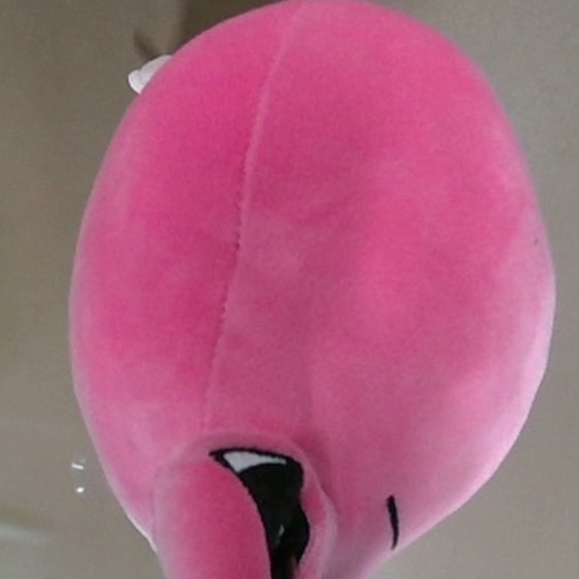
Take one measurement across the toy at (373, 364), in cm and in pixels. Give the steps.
Actual size ~ 11.0 cm
Endpoints: (97, 446), (552, 312)
Size in pixels = sqrt((552 - 97)**2 + (446 - 312)**2) = 474 px
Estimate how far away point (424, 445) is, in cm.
15.6
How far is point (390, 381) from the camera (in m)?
0.152
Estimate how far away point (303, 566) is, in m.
0.129
